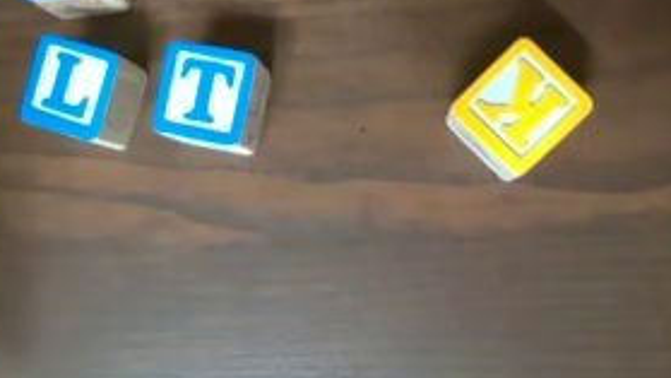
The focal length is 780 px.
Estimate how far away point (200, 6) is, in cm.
27.8
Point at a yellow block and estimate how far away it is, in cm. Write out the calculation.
Pixel: (525, 104)
Endpoints: (483, 146), (558, 71)
Size in the image = √((558 − 483)² + (146 − 71)²) = 106 px
Real size ≈ 3.0 cm
Depth = focal length × real size ÷ size in the image = 780 × 3.0 ÷ 106 = 22.1 cm
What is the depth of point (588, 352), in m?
0.258
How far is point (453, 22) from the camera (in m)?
0.259
